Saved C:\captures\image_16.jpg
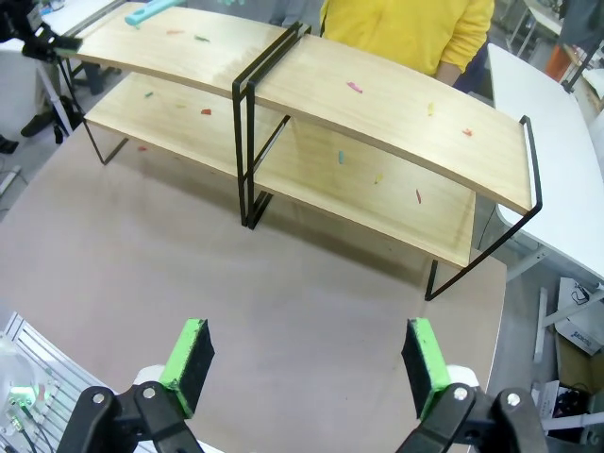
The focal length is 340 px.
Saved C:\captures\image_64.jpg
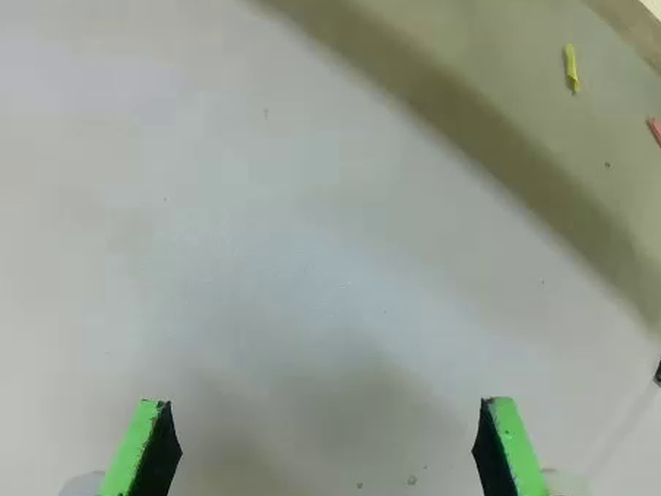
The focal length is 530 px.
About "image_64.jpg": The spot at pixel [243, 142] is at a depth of 24.8 centimetres.
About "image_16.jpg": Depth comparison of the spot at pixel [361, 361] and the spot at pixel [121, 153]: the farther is the spot at pixel [121, 153].
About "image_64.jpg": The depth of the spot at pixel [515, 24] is 28.3 centimetres.
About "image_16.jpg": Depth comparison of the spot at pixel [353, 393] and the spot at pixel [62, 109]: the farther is the spot at pixel [62, 109].
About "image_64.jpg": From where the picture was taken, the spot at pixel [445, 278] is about 25.7 centimetres away.
